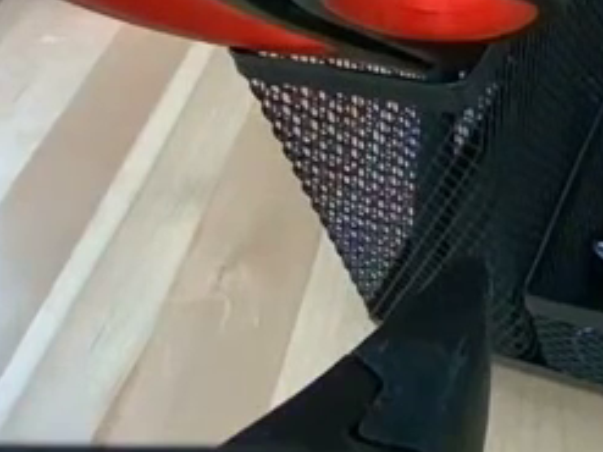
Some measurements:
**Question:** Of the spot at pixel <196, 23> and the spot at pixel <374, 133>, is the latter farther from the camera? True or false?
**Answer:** true

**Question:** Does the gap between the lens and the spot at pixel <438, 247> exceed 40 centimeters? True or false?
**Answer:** false

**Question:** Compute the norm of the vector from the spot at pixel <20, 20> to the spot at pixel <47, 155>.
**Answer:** 12.5 centimeters

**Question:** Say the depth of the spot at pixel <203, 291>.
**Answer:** 25.9 centimeters

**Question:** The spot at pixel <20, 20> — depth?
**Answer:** 43.4 centimeters

